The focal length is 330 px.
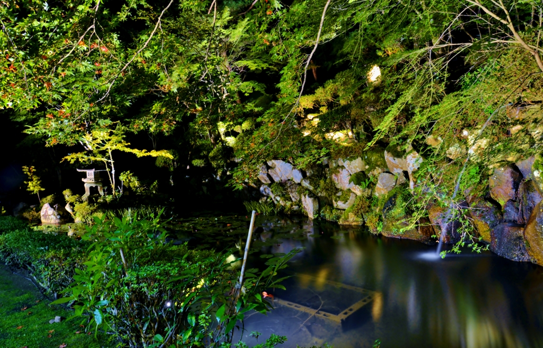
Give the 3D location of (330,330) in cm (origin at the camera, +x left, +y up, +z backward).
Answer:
(-77, -207, -442)

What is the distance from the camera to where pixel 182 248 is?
10.7 feet

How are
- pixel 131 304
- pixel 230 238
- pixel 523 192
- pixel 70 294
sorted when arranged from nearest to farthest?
pixel 131 304 < pixel 70 294 < pixel 523 192 < pixel 230 238

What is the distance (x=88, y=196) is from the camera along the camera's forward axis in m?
11.9

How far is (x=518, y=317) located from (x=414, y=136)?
9.68 feet

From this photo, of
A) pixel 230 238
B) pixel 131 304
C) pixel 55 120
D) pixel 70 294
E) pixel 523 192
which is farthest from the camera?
pixel 230 238

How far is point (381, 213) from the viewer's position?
9.35 metres

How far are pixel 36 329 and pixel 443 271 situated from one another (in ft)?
21.4

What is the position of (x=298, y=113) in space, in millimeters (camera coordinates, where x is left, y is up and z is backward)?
(-862, 1954, -10766)

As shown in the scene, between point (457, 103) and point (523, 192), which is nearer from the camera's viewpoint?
point (457, 103)

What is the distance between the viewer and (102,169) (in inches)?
538

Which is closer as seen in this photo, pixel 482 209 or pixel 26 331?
pixel 26 331

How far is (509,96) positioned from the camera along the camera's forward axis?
3.86m

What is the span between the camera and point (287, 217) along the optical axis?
1155cm

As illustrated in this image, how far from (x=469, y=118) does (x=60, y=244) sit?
6.32 metres

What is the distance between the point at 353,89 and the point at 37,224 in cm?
1082

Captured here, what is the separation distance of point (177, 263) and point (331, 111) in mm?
7692

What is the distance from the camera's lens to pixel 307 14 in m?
4.47

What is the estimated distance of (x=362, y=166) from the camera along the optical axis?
10234 mm

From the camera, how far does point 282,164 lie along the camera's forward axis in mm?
11984

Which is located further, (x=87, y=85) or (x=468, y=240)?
(x=468, y=240)

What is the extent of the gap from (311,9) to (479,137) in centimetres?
259

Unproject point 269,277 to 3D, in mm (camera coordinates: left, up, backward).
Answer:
(12, -666, -2150)
